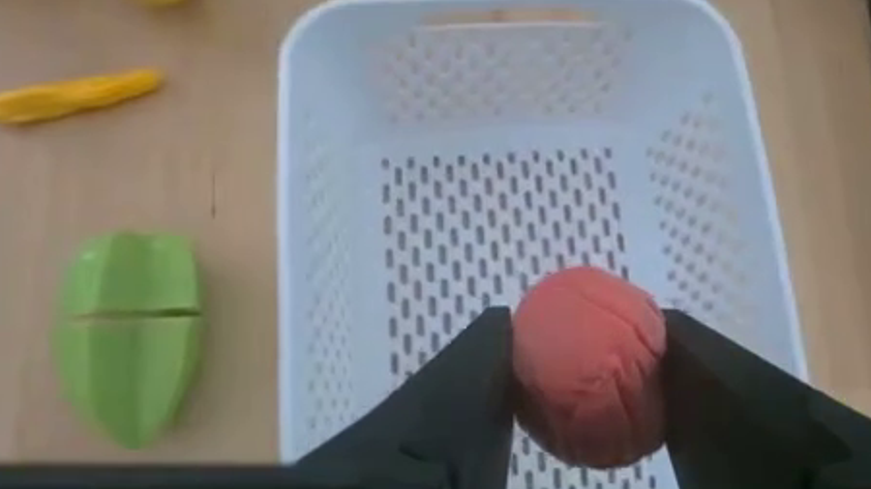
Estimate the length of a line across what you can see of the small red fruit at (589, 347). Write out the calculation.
Actual span ≈ 3.3 cm
Opposite edges: (589, 267), (589, 466)
Span in the image = 466 - 267 = 199 px
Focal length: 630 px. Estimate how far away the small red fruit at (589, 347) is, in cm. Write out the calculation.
Distance from the camera = focal length × actual span / span in the image = 630 × 3.3 / 199 = 10.4 cm
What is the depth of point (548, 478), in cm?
25.5
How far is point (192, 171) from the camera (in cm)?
26.9
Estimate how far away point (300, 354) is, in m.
0.178
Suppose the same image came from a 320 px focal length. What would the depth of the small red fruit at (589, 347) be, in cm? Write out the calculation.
Distance from the camera = focal length × actual span / span in the image = 320 × 3.3 / 199 = 5.3 cm
